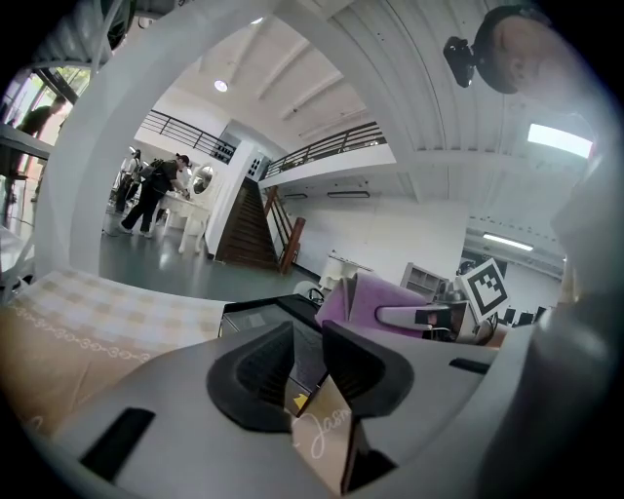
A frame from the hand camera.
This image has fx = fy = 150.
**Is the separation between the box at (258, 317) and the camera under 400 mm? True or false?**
True.

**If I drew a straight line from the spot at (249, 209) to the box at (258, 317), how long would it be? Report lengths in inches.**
159 in.

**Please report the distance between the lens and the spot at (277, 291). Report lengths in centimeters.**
204 cm.

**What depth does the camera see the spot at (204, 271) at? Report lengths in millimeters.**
1645 mm.

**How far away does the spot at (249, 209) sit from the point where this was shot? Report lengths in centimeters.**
379 cm.

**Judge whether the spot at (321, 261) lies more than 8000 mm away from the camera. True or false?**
False.

